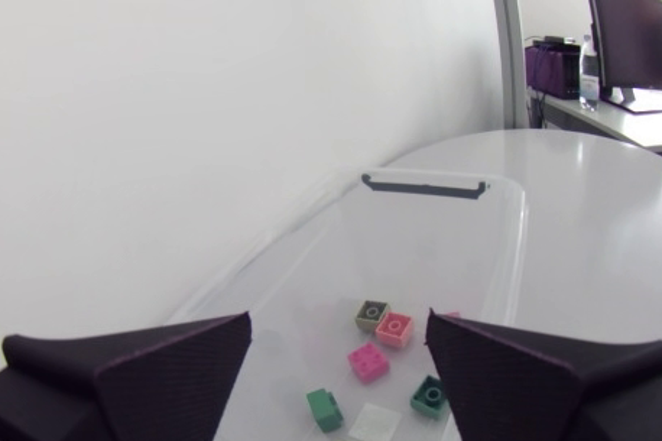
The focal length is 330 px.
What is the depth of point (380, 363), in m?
0.31
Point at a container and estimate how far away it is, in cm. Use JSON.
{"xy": [424, 184], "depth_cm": 29.4}
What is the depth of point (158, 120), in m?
0.37
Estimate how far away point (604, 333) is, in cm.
27.1
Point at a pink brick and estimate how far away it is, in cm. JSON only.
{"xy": [369, 360], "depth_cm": 31.4}
